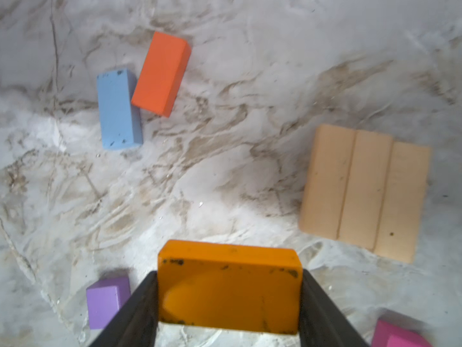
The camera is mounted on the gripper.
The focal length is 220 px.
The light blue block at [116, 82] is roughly 32 mm across.
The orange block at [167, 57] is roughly 33 mm across.
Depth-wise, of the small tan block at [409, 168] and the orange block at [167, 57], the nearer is the small tan block.
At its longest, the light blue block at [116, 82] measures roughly 62 mm.
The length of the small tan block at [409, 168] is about 74 mm.
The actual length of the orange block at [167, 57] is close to 60 mm.
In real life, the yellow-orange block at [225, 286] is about 55 mm long.
